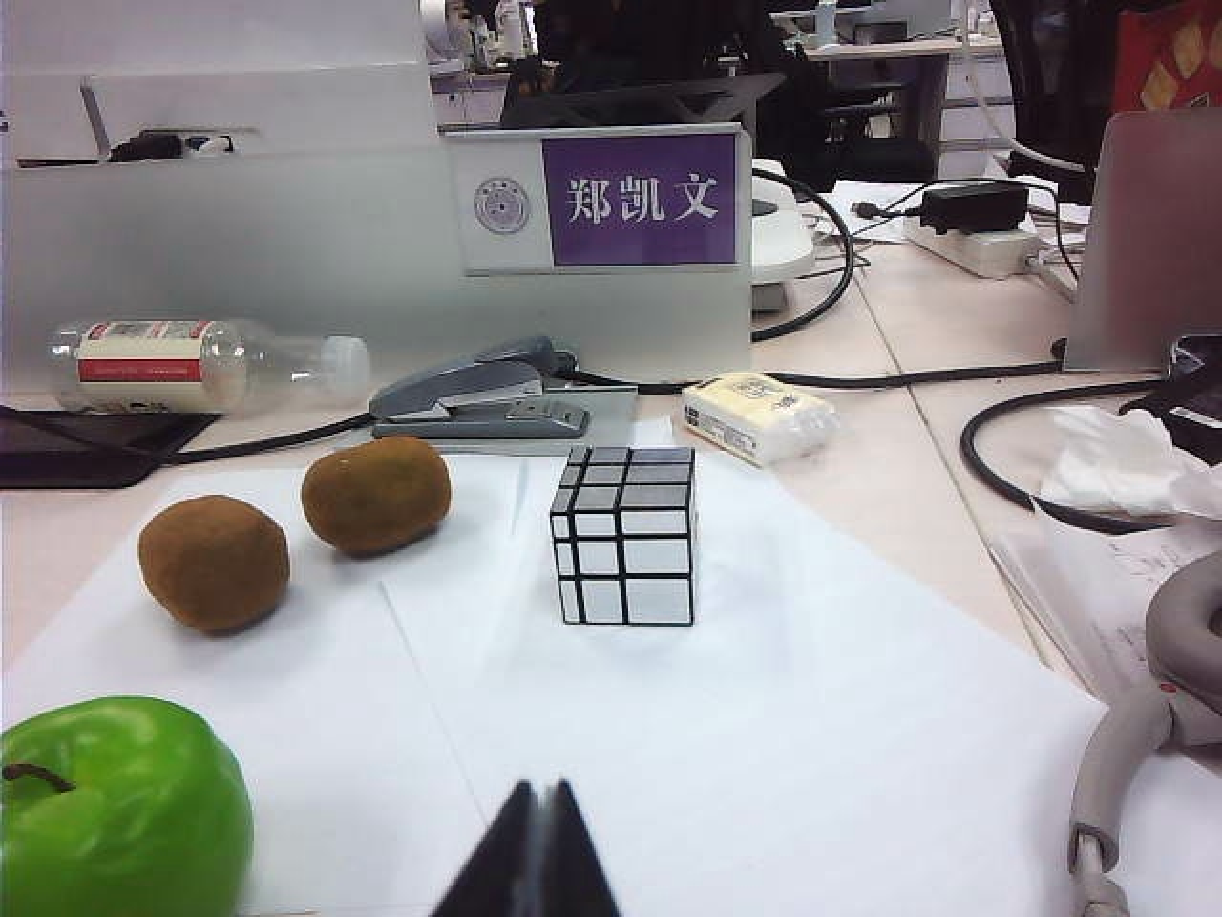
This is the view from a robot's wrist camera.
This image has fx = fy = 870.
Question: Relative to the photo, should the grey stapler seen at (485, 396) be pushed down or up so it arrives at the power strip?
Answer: Up.

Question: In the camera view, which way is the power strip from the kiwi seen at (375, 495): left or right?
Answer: Right.

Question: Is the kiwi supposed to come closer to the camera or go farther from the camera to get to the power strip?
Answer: Farther.

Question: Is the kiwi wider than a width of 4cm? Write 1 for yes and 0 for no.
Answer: 1

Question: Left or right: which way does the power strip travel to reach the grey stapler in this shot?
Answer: Left.

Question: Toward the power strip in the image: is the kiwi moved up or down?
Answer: Up.

